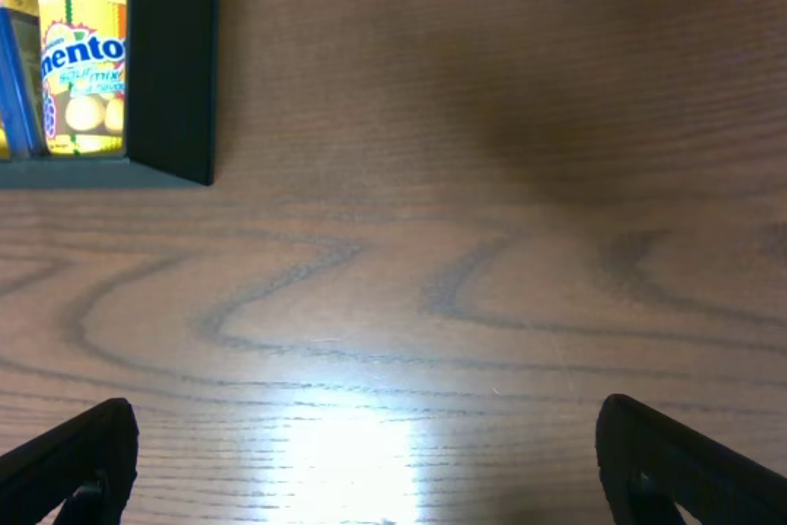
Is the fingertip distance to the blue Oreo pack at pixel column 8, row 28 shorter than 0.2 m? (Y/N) N.
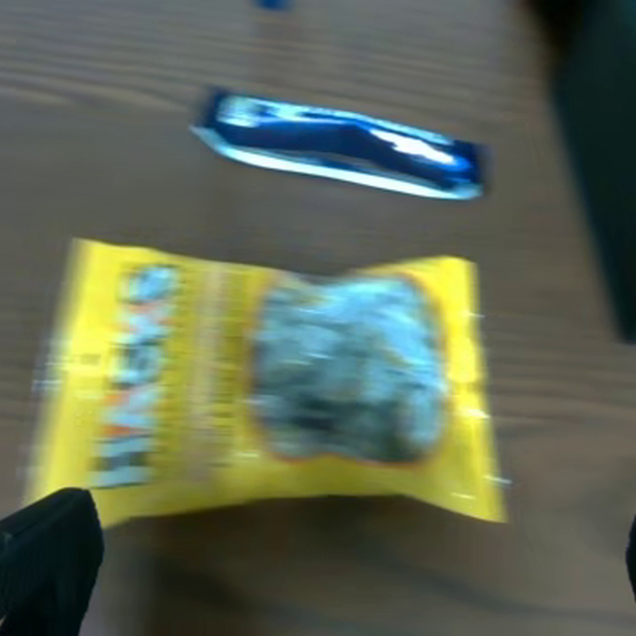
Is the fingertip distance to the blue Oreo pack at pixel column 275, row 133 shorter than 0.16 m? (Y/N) N.
